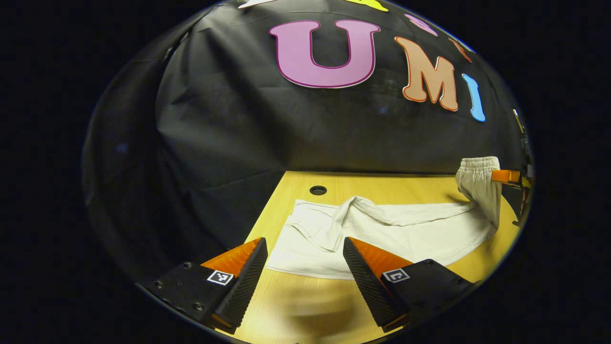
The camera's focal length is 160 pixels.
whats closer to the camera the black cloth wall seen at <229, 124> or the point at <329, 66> The point at <329, 66>
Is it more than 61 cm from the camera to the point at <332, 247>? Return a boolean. False
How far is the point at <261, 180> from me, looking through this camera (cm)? 54.8 cm
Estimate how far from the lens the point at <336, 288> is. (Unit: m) 0.174 m
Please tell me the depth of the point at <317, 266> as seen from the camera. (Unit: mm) 210 mm
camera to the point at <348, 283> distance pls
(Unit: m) 0.181 m
